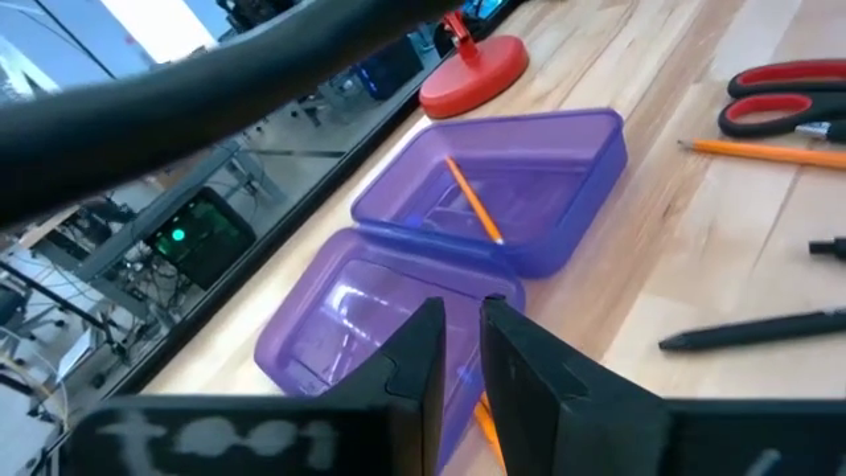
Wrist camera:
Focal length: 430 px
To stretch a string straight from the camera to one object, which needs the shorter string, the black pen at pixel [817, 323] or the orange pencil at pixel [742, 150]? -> the black pen
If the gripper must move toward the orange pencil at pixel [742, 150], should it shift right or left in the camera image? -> right
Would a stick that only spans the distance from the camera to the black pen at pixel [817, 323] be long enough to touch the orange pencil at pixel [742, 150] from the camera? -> no
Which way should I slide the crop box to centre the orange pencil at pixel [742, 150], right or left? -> right
